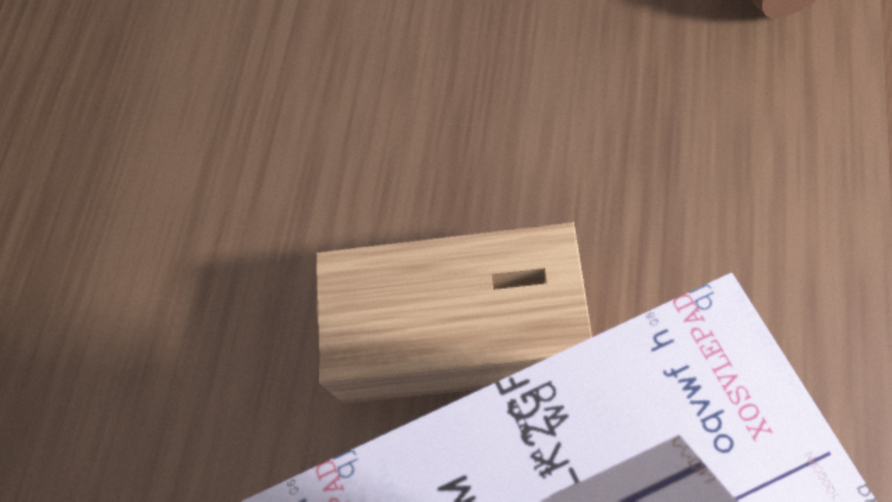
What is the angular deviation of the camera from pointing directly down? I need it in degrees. About 22°
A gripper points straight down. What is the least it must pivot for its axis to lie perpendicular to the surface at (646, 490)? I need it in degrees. About 44°
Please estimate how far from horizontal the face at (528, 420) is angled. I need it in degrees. About 0°
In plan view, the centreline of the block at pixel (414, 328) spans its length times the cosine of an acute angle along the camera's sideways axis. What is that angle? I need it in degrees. About 5°
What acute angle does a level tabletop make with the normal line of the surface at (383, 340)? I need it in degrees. About 90°
